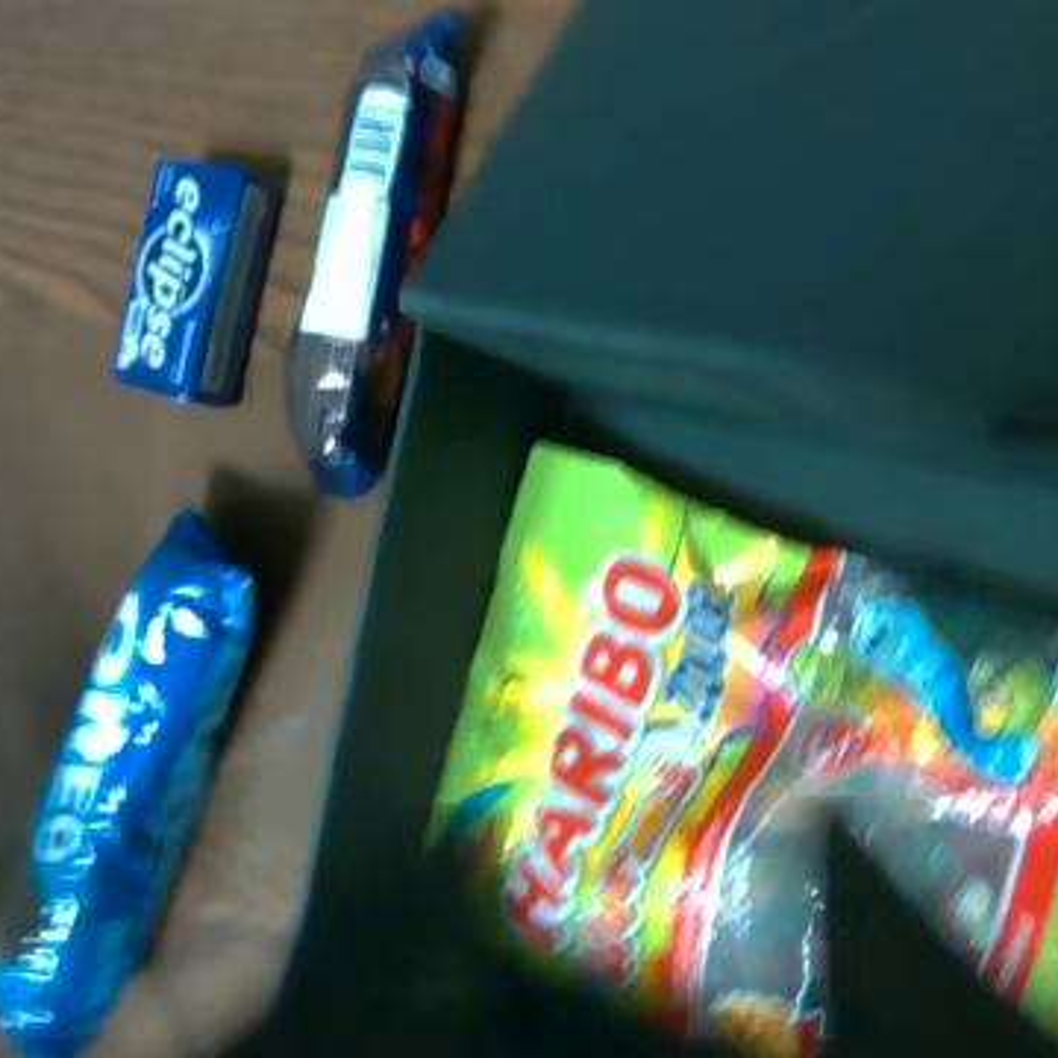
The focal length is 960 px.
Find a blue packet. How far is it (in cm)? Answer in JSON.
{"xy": [124, 794], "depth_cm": 29.0}
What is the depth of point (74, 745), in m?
0.291
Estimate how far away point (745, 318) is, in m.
0.180
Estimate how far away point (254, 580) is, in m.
0.289
